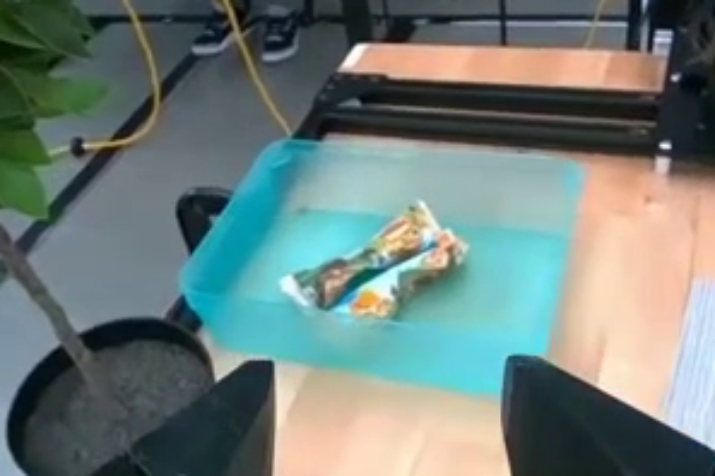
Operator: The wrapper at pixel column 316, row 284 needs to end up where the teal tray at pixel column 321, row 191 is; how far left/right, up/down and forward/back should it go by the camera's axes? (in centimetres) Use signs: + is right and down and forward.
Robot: 0.7, -8.0, 10.3
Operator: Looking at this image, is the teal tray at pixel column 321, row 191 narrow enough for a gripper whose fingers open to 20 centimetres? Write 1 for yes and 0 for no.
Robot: 0
